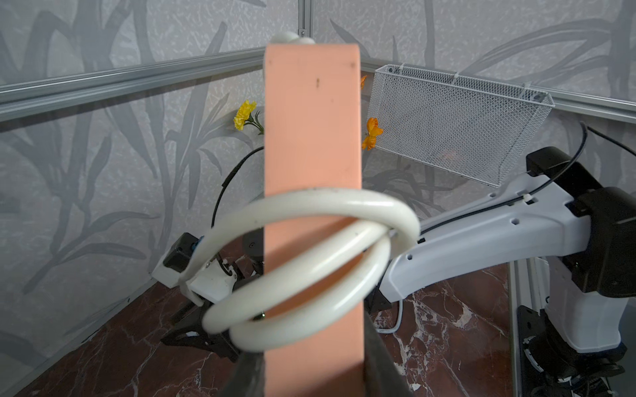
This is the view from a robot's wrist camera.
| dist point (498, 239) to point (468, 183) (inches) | 20.6 |
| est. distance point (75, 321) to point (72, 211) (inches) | 8.6 |
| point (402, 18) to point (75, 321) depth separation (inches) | 4.7 |
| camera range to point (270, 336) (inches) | 2.5 |
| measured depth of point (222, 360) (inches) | 16.2 |
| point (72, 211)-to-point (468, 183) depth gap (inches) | 10.8 |
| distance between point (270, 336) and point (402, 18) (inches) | 27.7 |
